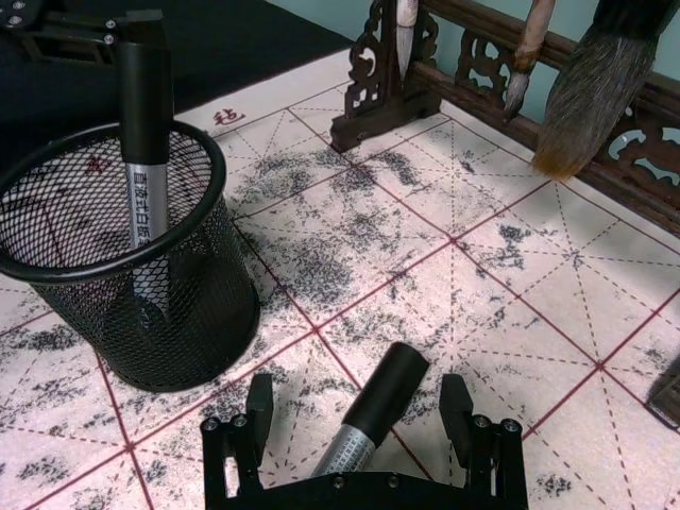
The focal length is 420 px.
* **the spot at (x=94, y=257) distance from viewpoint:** 21.3 centimeters.
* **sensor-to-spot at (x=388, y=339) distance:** 21.9 centimeters.
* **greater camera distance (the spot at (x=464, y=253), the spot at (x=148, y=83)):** The spot at (x=464, y=253).
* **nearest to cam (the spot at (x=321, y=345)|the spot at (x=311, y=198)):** The spot at (x=321, y=345).
